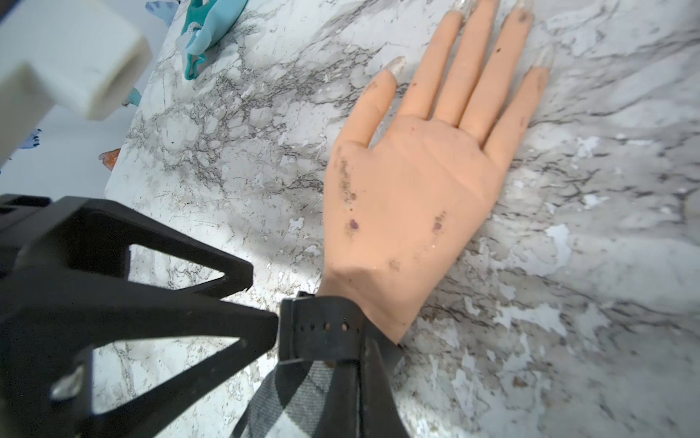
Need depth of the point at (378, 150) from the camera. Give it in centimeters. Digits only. 12.7
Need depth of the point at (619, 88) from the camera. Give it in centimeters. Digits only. 11.7
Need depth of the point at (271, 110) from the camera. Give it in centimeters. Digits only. 25.2
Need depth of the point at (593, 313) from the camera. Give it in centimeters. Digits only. 10.3
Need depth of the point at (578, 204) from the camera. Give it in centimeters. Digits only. 11.5
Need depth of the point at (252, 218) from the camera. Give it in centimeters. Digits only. 22.5
